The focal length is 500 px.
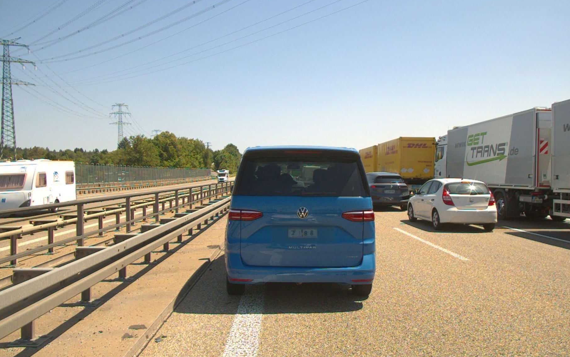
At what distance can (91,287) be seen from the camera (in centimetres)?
466

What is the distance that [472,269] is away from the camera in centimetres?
853

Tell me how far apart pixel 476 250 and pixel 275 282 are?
6495 millimetres

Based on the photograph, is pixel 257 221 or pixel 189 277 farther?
pixel 189 277

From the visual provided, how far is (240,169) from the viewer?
6.02 metres

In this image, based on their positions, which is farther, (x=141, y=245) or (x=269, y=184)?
(x=141, y=245)

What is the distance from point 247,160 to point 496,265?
5.39 meters

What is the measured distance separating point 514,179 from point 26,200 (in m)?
21.4

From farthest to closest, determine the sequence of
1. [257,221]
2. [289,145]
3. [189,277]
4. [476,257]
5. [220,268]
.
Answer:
[476,257] → [220,268] → [189,277] → [289,145] → [257,221]

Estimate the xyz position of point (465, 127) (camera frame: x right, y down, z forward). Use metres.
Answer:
(7.89, -2.13, 21.90)

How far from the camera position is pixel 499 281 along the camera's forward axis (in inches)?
295

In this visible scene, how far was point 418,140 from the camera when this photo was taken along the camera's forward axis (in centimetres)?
3446

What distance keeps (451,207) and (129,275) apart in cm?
1013

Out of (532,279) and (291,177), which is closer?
(291,177)

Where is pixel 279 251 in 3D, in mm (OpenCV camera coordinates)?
(-65, 804, 5803)

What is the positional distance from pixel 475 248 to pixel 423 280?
4.14m

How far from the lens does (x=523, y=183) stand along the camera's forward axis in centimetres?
1681

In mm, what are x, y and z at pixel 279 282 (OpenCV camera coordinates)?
(-67, 1142, 5825)

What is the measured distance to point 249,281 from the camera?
18.4ft

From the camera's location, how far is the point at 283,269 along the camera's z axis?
19.2 feet

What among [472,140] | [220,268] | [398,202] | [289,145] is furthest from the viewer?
[398,202]

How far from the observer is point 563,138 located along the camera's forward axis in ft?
47.1

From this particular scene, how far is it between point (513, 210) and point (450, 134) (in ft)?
22.0
